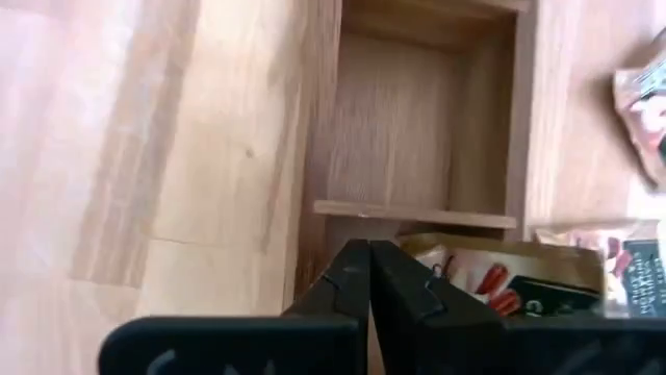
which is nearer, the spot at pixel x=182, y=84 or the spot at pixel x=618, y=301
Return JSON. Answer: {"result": "spot at pixel x=182, y=84"}
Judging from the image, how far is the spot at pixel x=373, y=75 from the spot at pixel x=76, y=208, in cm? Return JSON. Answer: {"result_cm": 13.5}
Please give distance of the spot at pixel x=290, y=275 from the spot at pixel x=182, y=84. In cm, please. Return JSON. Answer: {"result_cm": 9.2}
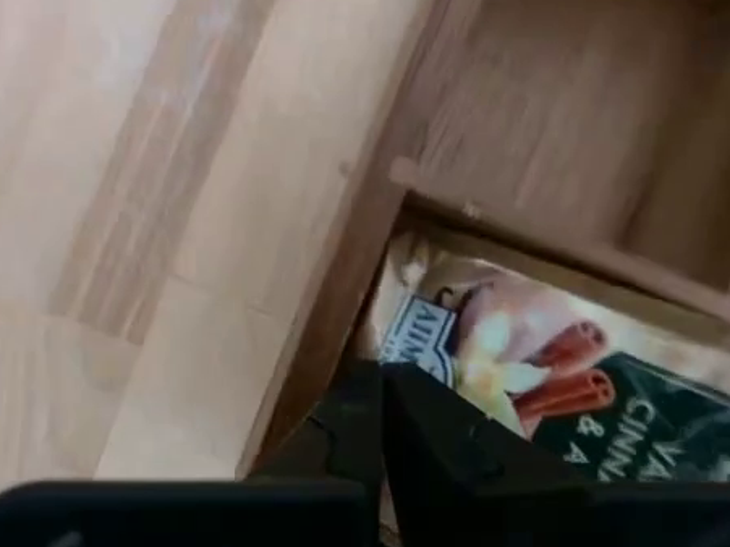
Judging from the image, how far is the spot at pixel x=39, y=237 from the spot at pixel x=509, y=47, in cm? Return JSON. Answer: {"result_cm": 12.9}
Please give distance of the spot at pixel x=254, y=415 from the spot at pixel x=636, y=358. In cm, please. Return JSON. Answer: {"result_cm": 9.1}
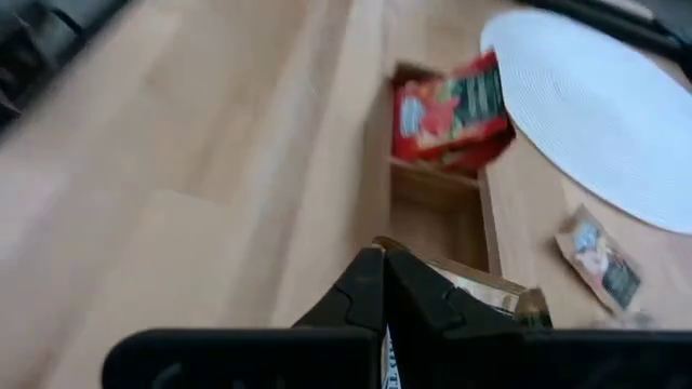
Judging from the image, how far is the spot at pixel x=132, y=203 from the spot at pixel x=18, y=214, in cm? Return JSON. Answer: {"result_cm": 5.5}
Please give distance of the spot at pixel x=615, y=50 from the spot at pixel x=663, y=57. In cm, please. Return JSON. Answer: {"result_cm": 10.7}
